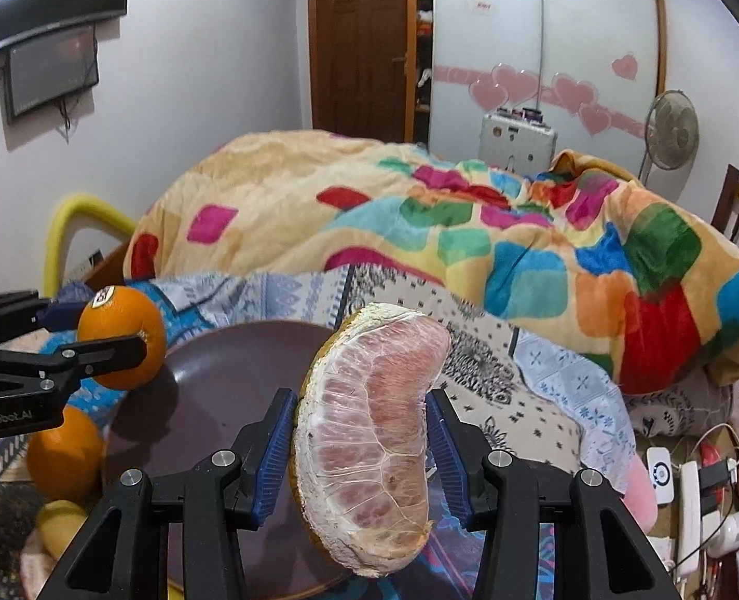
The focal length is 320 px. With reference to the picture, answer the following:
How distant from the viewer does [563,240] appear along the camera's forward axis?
46.9 centimetres

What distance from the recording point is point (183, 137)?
50.40 inches

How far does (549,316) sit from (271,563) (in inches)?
15.00

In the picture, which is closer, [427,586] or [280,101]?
[427,586]

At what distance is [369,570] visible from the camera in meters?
0.071

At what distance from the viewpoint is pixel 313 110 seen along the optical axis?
2313 mm

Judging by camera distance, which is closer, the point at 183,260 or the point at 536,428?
the point at 536,428

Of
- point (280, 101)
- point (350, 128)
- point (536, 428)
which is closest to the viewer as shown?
point (536, 428)

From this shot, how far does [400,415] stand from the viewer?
0.109 metres

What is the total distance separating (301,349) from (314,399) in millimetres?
124

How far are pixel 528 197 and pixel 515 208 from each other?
11.5cm

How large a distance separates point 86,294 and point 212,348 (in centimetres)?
51.0

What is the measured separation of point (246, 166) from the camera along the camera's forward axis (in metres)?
0.598

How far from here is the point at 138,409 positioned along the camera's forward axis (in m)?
0.167

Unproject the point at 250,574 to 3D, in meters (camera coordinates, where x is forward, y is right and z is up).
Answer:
(0.100, -0.054, -0.126)

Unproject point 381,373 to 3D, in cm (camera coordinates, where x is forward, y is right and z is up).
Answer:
(11.7, 0.4, -2.7)

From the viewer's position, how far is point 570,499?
0.057m

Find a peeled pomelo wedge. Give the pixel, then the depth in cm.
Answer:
[373, 433], 10.2 cm
